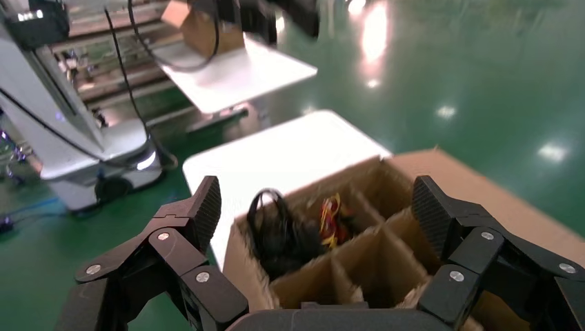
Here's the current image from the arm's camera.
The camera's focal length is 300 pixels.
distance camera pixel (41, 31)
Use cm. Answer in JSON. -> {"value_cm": 136.0}
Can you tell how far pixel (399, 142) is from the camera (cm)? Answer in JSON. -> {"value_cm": 208.8}
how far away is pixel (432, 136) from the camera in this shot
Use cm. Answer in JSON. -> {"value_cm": 210.0}
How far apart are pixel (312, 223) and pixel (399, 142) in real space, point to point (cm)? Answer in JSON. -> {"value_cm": 185.2}
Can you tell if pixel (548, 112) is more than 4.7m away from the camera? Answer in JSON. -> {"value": false}
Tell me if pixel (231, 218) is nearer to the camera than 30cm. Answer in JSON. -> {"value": false}
